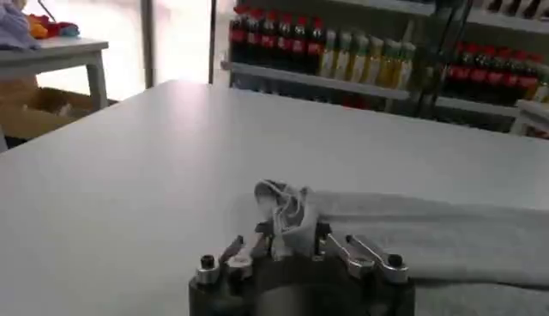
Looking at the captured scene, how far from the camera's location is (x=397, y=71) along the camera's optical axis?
1.272m

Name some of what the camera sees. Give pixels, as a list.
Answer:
- shirt (428, 236)

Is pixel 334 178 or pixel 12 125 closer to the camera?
pixel 334 178

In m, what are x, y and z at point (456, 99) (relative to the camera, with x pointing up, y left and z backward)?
(0.275, -0.800, -1.239)

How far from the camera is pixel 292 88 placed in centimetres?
139.5

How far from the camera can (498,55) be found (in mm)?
1229

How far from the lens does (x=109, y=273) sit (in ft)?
0.533

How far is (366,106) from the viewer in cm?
135.5

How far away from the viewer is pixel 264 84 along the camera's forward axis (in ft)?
4.481

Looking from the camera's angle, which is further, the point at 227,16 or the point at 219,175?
the point at 227,16

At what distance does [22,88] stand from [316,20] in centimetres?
181.7

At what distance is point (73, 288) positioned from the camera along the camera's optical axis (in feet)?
0.499

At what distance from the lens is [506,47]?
4.097 ft

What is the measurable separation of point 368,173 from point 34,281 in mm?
287

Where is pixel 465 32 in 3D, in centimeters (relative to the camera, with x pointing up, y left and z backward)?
(57.4, -84.3, -124.4)

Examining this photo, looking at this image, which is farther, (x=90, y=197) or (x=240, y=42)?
(x=240, y=42)

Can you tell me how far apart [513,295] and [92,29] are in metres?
2.436

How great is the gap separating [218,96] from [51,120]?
5.720ft
